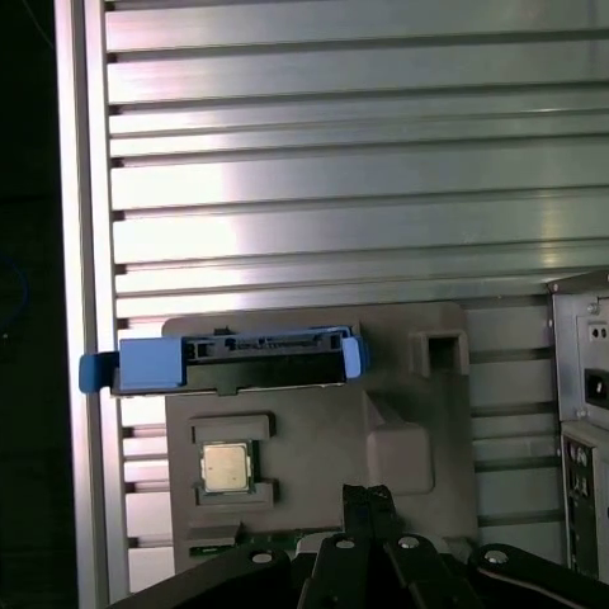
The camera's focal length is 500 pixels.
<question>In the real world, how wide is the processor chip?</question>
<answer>Approximately 3.4 cm</answer>
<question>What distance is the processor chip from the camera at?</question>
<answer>Approximately 34.3 cm</answer>
